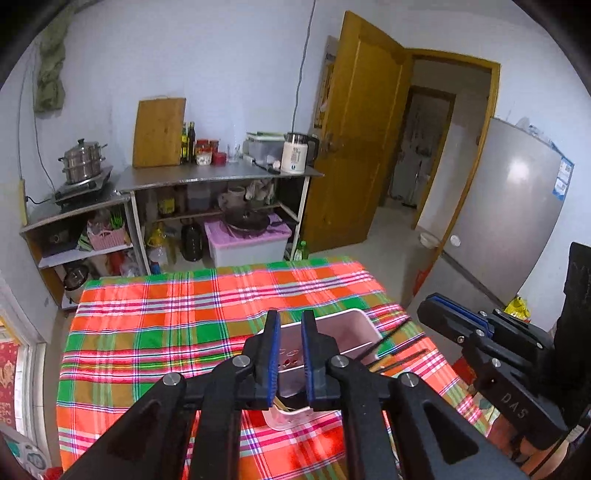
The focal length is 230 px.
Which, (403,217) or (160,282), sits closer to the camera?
(160,282)

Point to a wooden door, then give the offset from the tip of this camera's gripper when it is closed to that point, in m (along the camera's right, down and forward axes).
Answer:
(355,148), offset (0.459, -0.847, 1.364)

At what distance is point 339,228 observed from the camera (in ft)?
6.325

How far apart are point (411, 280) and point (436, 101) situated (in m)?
2.560

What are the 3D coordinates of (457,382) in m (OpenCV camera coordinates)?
(0.345, 0.260, 0.327)

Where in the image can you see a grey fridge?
(509,207)

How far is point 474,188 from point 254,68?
1.498 meters

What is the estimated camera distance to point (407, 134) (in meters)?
2.839

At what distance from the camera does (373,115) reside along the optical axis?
54.26 inches

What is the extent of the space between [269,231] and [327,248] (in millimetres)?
696

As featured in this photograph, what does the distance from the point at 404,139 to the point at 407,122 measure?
283mm

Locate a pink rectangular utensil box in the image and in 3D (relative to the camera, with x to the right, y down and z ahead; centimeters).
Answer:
(332, 329), at (5.4, 9.7, 29.6)

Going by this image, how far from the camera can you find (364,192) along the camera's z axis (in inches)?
72.05

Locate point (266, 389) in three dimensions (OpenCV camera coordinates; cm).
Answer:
(-0.9, 4.6, 7.0)

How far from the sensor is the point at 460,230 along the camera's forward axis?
90.1 cm

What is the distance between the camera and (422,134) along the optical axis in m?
2.903

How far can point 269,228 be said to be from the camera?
1.477 m

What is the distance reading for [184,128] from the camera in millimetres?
1139

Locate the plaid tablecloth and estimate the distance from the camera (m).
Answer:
(166, 332), 0.350 m

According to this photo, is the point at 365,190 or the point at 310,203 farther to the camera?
the point at 365,190

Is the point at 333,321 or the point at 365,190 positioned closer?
the point at 333,321
